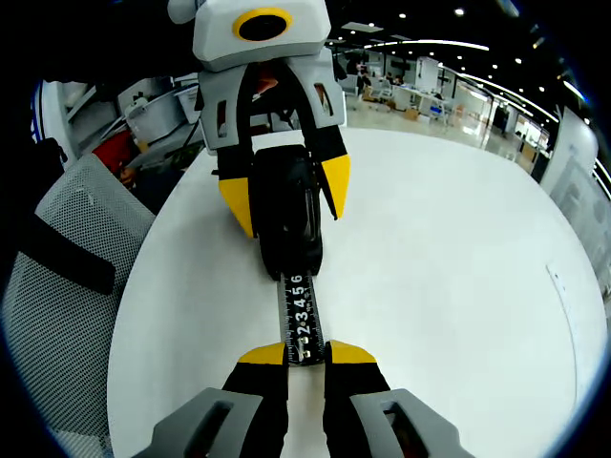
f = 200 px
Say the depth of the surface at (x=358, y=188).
Around 24.5 centimetres
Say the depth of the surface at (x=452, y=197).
Around 23.7 centimetres
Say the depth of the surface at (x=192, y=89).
Around 67.0 centimetres
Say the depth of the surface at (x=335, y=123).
Around 11.7 centimetres
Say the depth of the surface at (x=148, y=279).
Around 16.5 centimetres
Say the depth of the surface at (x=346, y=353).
Around 8.7 centimetres
